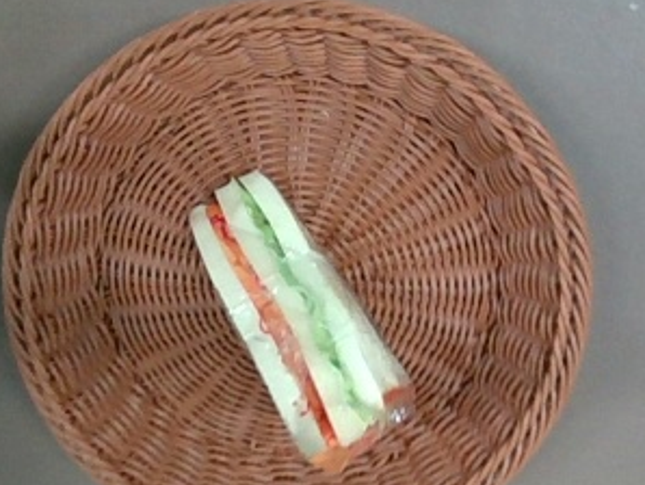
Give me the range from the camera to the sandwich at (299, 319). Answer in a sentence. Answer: It's about 38.2 centimeters away.
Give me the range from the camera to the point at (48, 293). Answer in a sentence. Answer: It's about 43.4 centimeters away.
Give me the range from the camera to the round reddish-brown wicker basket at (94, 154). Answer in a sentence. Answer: It's about 42.1 centimeters away.
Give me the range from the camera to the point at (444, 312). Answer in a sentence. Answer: It's about 45.8 centimeters away.
